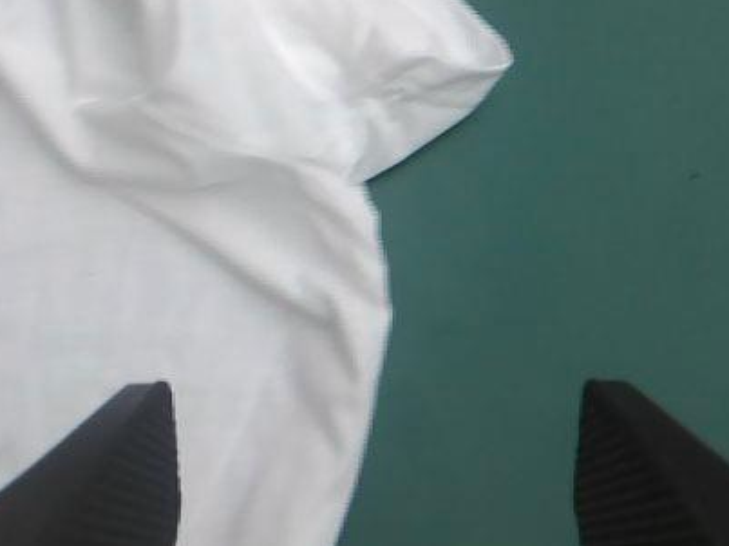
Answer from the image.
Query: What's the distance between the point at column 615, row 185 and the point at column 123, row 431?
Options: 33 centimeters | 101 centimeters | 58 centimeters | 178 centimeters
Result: 33 centimeters
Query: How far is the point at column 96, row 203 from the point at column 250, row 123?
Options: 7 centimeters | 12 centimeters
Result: 7 centimeters
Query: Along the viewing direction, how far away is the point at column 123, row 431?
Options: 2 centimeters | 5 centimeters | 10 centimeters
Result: 10 centimeters
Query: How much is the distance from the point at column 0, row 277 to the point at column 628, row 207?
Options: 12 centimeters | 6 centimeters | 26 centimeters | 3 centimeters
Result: 26 centimeters
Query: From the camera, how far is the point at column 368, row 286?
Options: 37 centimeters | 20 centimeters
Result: 37 centimeters
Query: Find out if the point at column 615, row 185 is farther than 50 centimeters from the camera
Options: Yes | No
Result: No
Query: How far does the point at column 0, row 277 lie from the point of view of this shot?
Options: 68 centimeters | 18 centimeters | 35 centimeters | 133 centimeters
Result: 35 centimeters
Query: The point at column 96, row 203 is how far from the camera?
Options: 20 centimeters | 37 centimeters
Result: 37 centimeters
